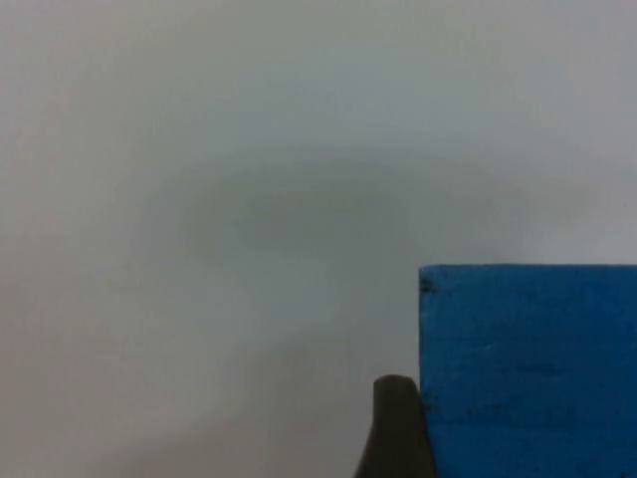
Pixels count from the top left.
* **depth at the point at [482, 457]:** 95 mm
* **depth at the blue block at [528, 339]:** 99 mm
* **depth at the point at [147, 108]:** 157 mm
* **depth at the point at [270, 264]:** 158 mm
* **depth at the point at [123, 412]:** 143 mm
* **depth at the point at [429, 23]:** 187 mm
